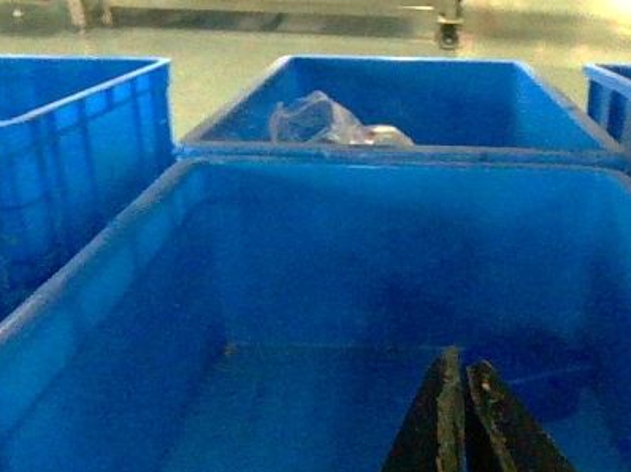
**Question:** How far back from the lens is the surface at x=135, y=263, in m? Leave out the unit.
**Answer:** 0.369

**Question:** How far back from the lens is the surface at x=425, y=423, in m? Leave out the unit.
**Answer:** 0.079

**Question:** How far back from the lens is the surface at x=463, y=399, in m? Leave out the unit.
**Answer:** 0.094

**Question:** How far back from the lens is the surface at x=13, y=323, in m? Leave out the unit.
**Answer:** 0.273

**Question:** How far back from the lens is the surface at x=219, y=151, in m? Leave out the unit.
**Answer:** 0.490

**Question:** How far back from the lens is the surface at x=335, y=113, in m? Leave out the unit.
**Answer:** 0.701

